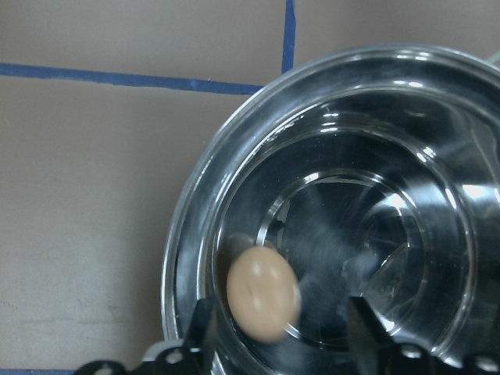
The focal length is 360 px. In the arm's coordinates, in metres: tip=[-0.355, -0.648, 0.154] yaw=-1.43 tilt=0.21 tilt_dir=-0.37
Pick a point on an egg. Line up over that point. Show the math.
Egg: pixel (271, 306)
Going straight down, the gripper lands at: (257, 283)
Error right in the picture ≈ 0.009 m
Error up in the picture ≈ -0.015 m
Picture right, in the arm's axes = (cos(yaw), sin(yaw)) = (cos(-1.43), sin(-1.43)) = (0.140, -0.990)
Picture up, in the arm's axes = (-sin(yaw), cos(yaw)) = (0.990, 0.140)
Move = error right × picture right + error up × picture up = 0.009 × (0.140, -0.990) + (-0.015) × (0.990, 0.140) = (-0.014, -0.011) m
Target = tip + move = (-0.355, -0.648) + (-0.014, -0.011) = (-0.369, -0.659) m
Length of the move = √((-0.014)² + (-0.011)²) = 0.018 m
Lined up to begin with (within 0.02 m)? 0.018 < 0.02, so yes
